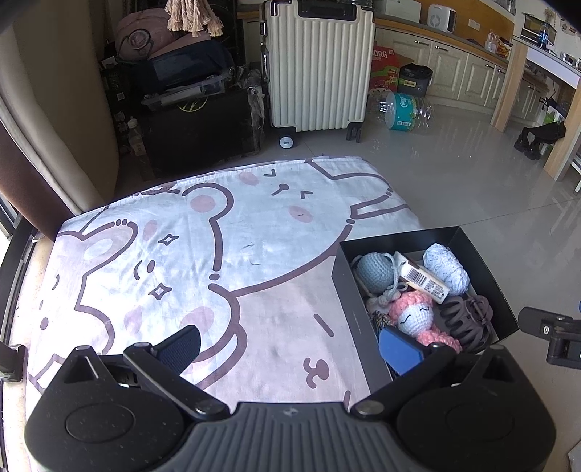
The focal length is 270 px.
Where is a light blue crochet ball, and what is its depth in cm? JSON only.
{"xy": [374, 269], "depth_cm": 30.8}
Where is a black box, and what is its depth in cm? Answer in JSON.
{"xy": [412, 241], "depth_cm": 34.4}
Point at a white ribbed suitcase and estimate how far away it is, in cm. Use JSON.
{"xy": [317, 45], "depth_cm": 62.6}
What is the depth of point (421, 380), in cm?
7.0
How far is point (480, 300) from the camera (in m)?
0.28
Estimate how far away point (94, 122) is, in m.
0.54
